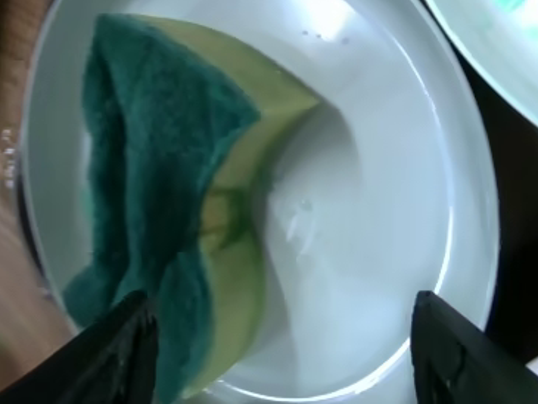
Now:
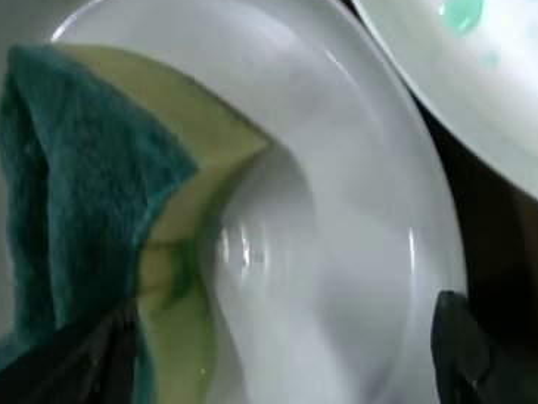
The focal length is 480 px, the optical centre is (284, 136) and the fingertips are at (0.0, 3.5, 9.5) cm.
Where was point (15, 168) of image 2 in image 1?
[97, 122]
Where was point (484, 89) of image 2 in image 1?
[528, 57]
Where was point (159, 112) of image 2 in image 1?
[227, 69]
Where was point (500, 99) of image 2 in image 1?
out of view
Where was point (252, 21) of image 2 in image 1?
out of view
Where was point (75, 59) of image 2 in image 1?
[153, 25]
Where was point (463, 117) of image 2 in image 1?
[508, 79]
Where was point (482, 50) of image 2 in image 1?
[529, 24]
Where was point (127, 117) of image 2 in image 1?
[200, 70]
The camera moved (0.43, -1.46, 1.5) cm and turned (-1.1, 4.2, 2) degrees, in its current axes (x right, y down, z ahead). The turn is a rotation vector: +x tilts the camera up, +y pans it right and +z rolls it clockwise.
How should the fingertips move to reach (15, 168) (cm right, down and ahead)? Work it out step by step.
Same point in image 1: (97, 122)
Lens distortion: small
Corrected for the turn = (97, 122) rotated by (1.1, -4.2, -2) degrees = (55, 120)
Disparity in y = 120 − 168 = -48 px
Pixels from centre = 120 − 136 = -16 px
Depth = (focal length × move down − pixels from centre × move ahead) / disparity = (480 × (-1.46) − (-16) × 1.5) / (-48) = (-700.8 − (-24)) / (-48) = -676.8 / (-48) = 14.1 cm
Right of the camera = (x − centre x) × depth / focal length = (15 − 284) × 14.1 / 480 = -7.9 cm
Down from the camera = (y − centre y) × depth / focal length = (168 − 136) × 14.1 / 480 = 0.9 cm
From the fingertips = (right, down, depth) − fingertips = (-7.9, 0.9, 14.1) − (0.0, 3.5, 9.5) = (-7.9, -2.6, 4.6) cm
Would the fingertips close on that exact spot? no
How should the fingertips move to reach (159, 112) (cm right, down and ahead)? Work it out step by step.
Same point in image 1: (227, 69)
Lens distortion: small
Corrected for the turn = (227, 69) rotated by (1.1, -4.2, -2) degrees = (188, 61)
Disparity in y = 61 − 112 = -51 px
Pixels from centre = 61 − 136 = -75 px
Depth = (focal length × move down − pixels from centre × move ahead) / disparity = (480 × (-1.46) − (-75) × 1.5) / (-51) = (-700.8 − (-112.5)) / (-51) = -588.3 / (-51) = 11.5 cm
Right of the camera = (x − centre x) × depth / focal length = (159 − 284) × 11.5 / 480 = -3.0 cm
Down from the camera = (y − centre y) × depth / focal length = (112 − 136) × 11.5 / 480 = -0.6 cm
From the fingertips = (right, down, depth) − fingertips = (-3.0, -0.6, 11.5) − (0.0, 3.5, 9.5) = (-3.0, -4.1, 2.0) cm
Would the fingertips close on that exact spot? no
